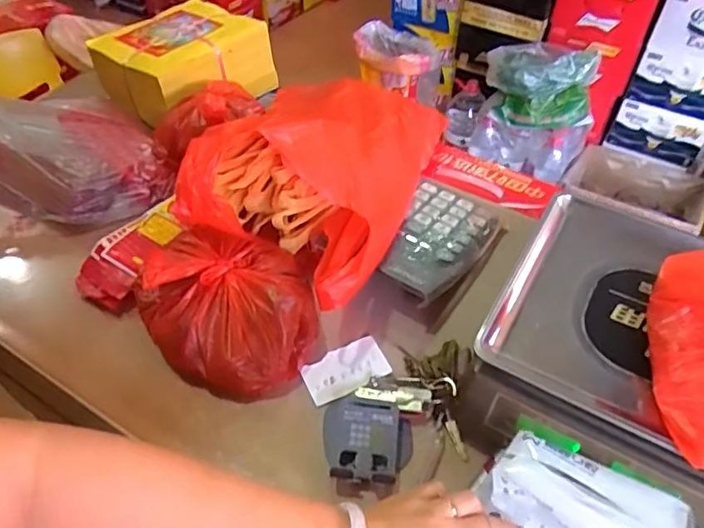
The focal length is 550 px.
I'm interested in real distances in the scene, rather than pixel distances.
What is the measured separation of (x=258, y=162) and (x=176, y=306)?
0.660ft

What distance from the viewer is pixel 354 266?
1.817 ft

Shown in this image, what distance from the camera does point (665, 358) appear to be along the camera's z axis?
17.33 inches

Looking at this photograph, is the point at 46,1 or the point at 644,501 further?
the point at 46,1

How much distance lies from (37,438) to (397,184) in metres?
0.456

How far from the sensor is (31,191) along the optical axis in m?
0.690

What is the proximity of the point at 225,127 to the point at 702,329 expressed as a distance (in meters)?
0.469

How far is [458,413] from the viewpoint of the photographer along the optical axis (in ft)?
1.722

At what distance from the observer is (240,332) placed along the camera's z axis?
1.789 feet

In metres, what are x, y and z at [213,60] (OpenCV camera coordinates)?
(-0.201, -0.297, 0.803)

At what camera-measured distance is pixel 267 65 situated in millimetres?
865

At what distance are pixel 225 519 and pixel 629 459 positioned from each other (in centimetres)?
31.9

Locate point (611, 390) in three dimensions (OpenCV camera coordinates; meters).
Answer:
(0.219, 0.107, 0.466)

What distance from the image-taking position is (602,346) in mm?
488

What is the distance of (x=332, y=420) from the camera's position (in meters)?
0.521

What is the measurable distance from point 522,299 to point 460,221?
0.706 feet

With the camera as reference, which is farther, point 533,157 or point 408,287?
point 533,157

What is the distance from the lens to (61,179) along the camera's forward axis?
0.679 meters

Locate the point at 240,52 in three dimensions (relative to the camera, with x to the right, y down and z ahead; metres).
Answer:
(-0.168, -0.317, 0.828)

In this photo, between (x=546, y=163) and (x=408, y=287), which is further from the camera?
(x=546, y=163)

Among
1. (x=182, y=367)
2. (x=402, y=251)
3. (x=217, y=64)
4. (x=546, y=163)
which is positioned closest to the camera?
(x=182, y=367)

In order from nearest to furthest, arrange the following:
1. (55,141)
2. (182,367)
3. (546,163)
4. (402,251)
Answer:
(182,367) < (402,251) < (55,141) < (546,163)

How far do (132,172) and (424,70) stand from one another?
1.336 metres
